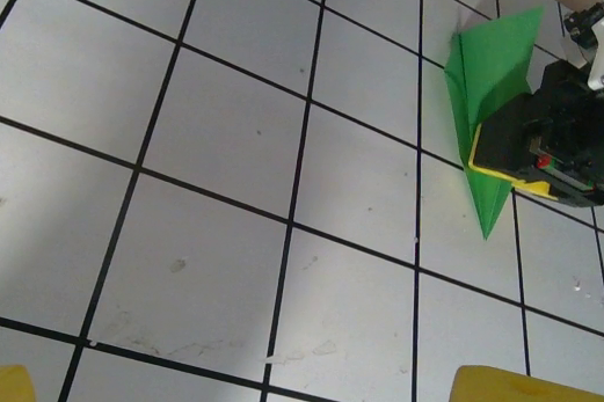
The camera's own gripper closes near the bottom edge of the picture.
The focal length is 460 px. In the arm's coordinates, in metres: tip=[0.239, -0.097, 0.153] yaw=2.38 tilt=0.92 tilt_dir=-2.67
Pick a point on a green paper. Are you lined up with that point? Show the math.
Green paper: pixel (489, 53)
Where the gripper would land if lowered straight down: (117, 399)
Gap right in the image: about 0.278 m
Gap up in the image: about 0.272 m
Image right, in the arm's axes = (cos(yaw), sin(yaw)) = (cos(2.38), sin(2.38)) = (-0.724, 0.690)
Image up, in the arm's axes = (-sin(yaw), cos(yaw)) = (-0.690, -0.724)
Move = gap right * image right + gap up * image up = 0.278 * (-0.724, 0.690) + 0.272 * (-0.690, -0.724) = (-0.389, -0.005) m
New position = tip + move = (0.239, -0.097) + (-0.389, -0.005) = (-0.150, -0.102) m
Length of the move = sqrt((-0.389)^2 + (-0.005)^2) = 0.389 m
Lined up (within 0.02 m)? 0.389 >= 0.02, so no
